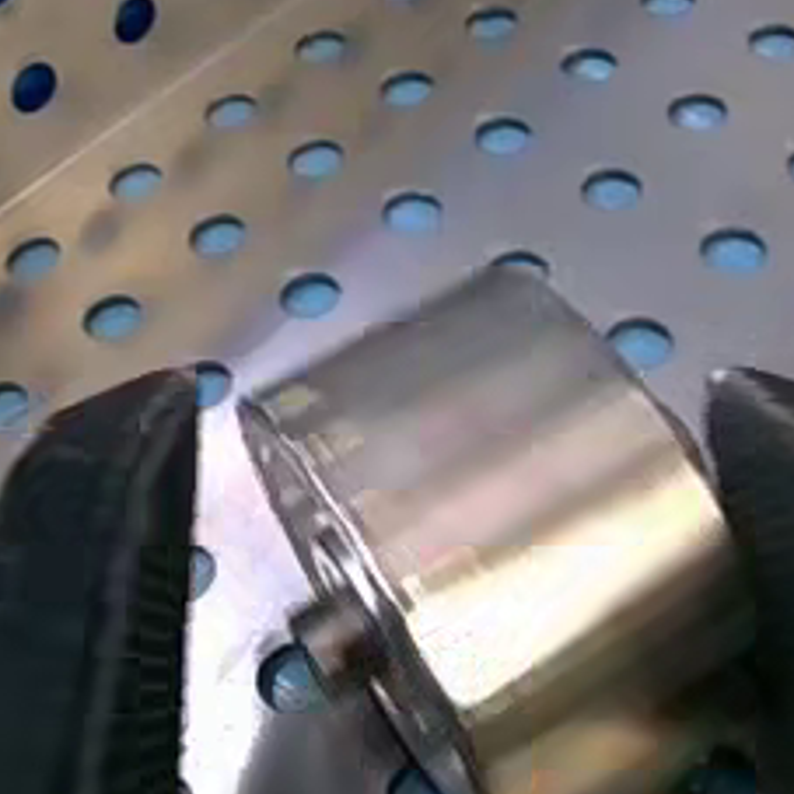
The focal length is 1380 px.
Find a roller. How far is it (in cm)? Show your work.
Pixel: (515, 547)
Edges: (368, 334), (656, 789)
Apparent size = √((656 − 368)² + (789 − 334)²) = 538 px
True size ≈ 3.8 cm
Distance from the camera = focal length × true size ÷ apparent size = 1380 × 3.8 ÷ 538 = 9.7 cm
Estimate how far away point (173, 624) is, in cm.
9.2
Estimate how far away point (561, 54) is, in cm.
16.4
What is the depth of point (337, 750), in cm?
10.8
